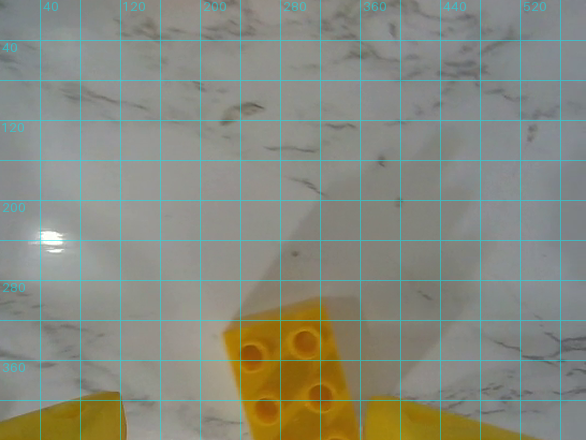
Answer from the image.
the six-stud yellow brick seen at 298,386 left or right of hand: Right.
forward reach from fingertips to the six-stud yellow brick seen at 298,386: 1 in.
